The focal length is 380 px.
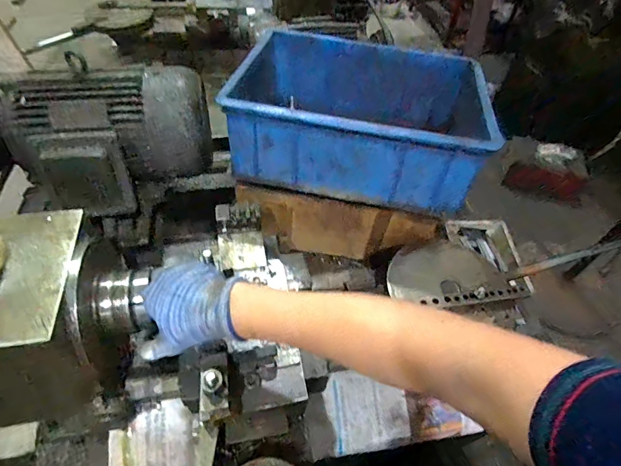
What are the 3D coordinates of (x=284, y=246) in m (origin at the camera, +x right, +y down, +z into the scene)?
(-0.052, 0.026, 0.745)

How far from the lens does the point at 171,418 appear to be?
0.534 metres

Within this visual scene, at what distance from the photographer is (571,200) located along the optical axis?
218.6 centimetres

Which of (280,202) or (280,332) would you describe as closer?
(280,332)

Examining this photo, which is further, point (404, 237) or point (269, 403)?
point (404, 237)

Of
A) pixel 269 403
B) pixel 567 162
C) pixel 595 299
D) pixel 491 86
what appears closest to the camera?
pixel 269 403

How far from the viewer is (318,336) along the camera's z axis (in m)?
0.314

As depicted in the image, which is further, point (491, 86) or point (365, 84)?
point (491, 86)

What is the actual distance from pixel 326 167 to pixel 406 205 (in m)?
0.142

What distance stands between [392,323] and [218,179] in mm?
714

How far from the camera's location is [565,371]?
0.221 meters

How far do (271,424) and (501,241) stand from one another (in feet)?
1.993

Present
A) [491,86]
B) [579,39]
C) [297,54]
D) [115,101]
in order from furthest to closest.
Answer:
[491,86]
[579,39]
[297,54]
[115,101]

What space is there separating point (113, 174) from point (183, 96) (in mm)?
167

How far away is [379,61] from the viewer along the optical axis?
72.6 centimetres

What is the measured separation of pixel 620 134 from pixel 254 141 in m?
2.055

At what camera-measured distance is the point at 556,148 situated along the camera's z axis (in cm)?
192.9

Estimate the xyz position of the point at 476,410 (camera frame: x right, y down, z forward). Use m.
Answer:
(0.113, 0.121, 0.258)

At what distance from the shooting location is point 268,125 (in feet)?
1.824

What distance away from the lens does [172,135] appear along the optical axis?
626 millimetres

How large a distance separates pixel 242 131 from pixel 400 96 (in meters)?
0.353

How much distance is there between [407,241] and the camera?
67.5cm

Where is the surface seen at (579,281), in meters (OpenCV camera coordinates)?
(1.079, 0.194, 1.519)
